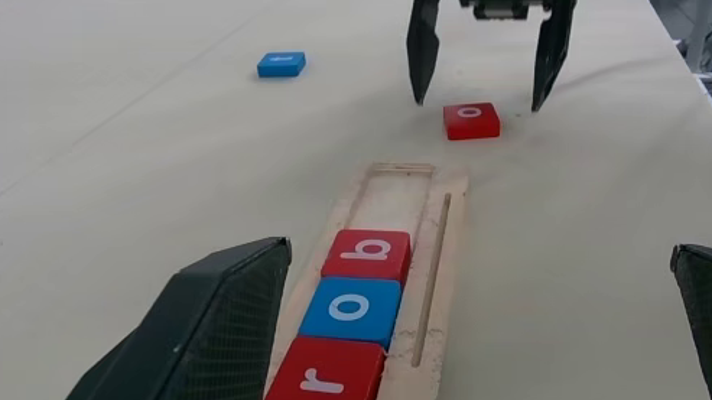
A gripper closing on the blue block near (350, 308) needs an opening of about 3 centimetres.
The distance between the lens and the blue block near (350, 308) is 19 centimetres.
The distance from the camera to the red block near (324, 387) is 16 centimetres.
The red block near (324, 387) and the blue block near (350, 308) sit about 3 centimetres from each other.
